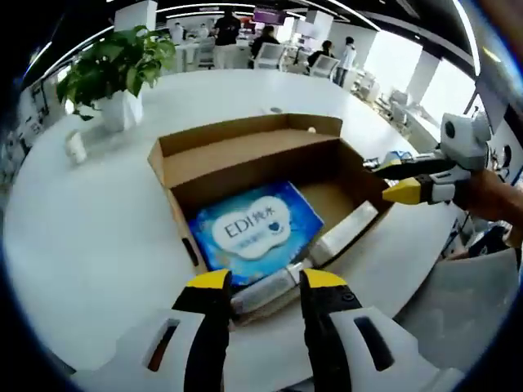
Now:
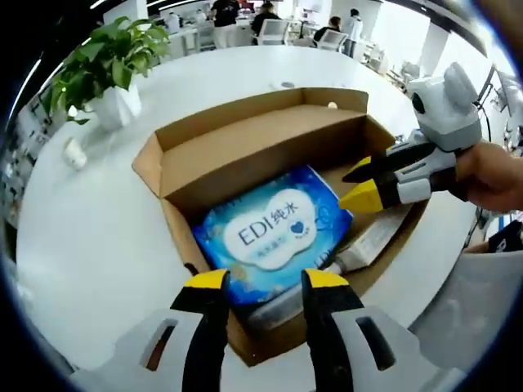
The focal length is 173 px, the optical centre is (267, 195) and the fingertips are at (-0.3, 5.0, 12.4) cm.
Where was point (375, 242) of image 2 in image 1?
[341, 238]
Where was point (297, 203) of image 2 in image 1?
[274, 208]
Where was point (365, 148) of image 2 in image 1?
[338, 166]
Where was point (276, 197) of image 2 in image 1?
[257, 201]
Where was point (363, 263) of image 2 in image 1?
[329, 255]
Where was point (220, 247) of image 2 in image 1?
[209, 238]
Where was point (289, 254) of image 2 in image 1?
[267, 247]
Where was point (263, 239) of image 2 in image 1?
[245, 233]
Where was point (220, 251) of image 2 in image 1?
[209, 241]
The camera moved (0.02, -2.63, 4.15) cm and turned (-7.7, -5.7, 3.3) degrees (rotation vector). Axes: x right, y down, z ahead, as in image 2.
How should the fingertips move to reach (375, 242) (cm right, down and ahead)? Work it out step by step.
In image 1: (341, 238)
Lens distortion: too large to triangulate
Estimated depth: about 14.5 cm
Right of the camera: about 10.8 cm
Down from the camera: about 4.7 cm
From the fingertips = (right, down, depth) - fingertips = (10.8, 4.7, 14.5) - (-0.3, 5.0, 12.4) = (11.1, -0.3, 2.1) cm
Would the fingertips close on that exact spot? no
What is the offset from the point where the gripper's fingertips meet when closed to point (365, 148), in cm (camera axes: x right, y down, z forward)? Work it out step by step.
In image 1: (338, 166)
Lens distortion: too large to triangulate
Estimated depth: about 24.7 cm
Right of the camera: about 16.3 cm
Down from the camera: about -7.8 cm
From the fingertips = (right, down, depth) - fingertips = (16.3, -7.8, 24.7) - (-0.3, 5.0, 12.4) = (16.6, -12.8, 12.3) cm
Would the fingertips close on that exact spot? no
